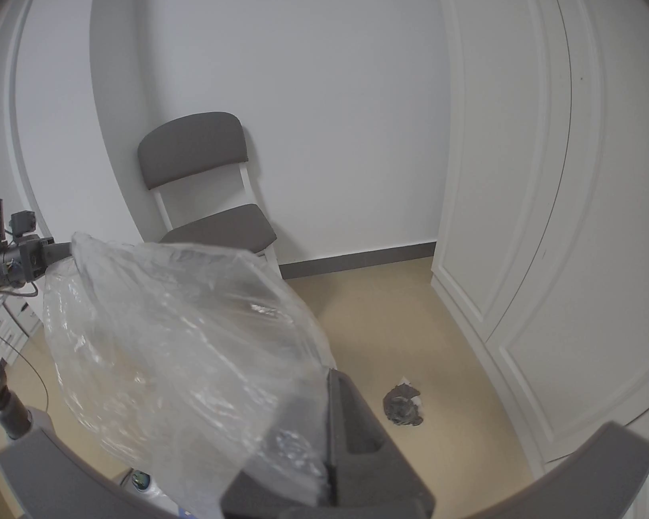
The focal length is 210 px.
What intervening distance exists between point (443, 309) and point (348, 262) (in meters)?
0.49

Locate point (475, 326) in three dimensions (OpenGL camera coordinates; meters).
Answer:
(0.494, -0.216, -0.562)

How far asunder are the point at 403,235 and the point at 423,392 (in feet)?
2.31

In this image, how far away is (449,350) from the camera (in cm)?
61.0

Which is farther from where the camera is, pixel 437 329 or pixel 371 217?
pixel 371 217

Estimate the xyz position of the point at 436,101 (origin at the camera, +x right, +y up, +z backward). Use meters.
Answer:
(0.449, 0.638, -0.645)

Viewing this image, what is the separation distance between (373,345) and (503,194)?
23.78 inches

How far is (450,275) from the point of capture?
704 millimetres

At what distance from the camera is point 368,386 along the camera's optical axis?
0.56m

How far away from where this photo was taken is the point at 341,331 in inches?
29.54

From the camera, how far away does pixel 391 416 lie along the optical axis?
1.312ft

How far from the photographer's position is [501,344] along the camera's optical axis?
1.444ft

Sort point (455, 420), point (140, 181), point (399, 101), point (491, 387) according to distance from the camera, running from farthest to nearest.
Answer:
point (399, 101) > point (140, 181) > point (491, 387) > point (455, 420)

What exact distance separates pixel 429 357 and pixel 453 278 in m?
0.30

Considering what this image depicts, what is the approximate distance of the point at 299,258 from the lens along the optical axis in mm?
1000

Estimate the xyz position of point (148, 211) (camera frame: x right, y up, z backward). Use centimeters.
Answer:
(-62.8, 17.6, -58.6)

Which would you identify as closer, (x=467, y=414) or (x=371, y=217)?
(x=467, y=414)

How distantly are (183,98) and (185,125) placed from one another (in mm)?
163

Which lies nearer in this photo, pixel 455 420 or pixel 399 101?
pixel 455 420

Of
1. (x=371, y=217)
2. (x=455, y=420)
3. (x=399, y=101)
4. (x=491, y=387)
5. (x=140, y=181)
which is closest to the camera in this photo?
(x=455, y=420)

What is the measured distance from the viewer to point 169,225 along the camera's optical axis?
0.66 m

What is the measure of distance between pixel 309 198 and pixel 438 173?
59.0cm

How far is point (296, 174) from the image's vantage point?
0.78 m
